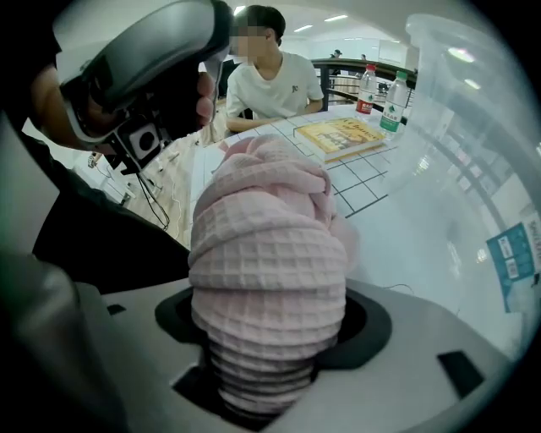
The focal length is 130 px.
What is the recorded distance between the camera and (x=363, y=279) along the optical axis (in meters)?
0.147

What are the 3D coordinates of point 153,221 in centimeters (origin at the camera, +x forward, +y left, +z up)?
(129.4, 152.0, -11.9)

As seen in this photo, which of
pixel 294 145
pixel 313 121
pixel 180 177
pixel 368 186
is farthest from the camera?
pixel 180 177

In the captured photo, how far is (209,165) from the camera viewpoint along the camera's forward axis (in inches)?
13.70

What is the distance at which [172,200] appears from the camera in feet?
4.686

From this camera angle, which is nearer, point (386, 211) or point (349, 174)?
point (386, 211)

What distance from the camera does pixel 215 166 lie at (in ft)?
1.104

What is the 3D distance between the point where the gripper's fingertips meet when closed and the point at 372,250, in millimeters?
176

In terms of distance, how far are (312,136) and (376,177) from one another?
0.615 ft

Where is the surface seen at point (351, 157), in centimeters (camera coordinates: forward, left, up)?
(27.4, -20.3, 13.9)

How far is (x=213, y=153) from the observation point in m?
0.383

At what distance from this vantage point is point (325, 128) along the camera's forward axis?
312 mm

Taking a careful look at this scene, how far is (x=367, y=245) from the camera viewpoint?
0.555ft

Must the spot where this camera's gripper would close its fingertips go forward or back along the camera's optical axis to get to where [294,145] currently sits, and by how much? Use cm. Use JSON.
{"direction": "forward", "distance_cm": 22.1}

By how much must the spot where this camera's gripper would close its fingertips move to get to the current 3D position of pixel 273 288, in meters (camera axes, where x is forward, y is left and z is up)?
(-0.055, -0.008, 0.019)

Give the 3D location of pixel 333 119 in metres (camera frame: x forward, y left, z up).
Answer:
(0.340, -0.208, 0.310)

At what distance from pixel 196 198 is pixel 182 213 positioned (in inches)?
51.78

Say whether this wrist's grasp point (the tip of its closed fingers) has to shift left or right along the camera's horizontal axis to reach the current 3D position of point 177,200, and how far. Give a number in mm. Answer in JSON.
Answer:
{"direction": "left", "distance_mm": 1199}

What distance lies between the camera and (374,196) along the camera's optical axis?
0.690 feet

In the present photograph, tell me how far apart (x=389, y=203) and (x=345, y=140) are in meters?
0.185

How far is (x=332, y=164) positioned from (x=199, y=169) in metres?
0.375

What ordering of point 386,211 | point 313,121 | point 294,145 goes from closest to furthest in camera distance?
point 386,211
point 294,145
point 313,121

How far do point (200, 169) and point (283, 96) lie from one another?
0.560 metres

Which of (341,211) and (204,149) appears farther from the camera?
(204,149)

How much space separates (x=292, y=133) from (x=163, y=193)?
204.1 centimetres

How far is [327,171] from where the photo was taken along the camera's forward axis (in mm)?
259
